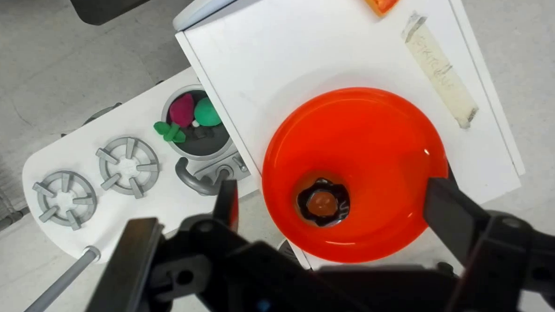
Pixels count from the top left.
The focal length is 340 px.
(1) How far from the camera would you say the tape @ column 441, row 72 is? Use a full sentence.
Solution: The tape @ column 441, row 72 has a depth from the camera of 34.1 centimetres.
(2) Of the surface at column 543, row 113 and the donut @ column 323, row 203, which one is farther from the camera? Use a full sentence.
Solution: Of the pair the donut @ column 323, row 203 and the surface at column 543, row 113, the one farther out is the surface at column 543, row 113.
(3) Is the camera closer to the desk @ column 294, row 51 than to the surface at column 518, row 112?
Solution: yes
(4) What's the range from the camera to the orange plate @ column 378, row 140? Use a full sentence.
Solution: Relative to the camera, the orange plate @ column 378, row 140 sits at a depth of 35.5 centimetres.
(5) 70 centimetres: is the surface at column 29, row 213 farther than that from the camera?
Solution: yes
